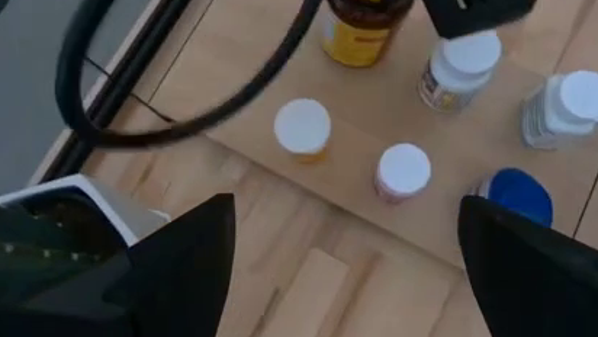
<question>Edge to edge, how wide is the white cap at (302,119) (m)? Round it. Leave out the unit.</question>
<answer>0.04</answer>
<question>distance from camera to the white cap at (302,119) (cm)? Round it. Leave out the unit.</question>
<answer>37</answer>
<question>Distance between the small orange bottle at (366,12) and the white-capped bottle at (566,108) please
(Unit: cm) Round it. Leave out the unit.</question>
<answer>17</answer>
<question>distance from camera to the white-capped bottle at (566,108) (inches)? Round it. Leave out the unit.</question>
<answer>14</answer>
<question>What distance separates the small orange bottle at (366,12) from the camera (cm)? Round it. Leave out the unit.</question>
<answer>34</answer>
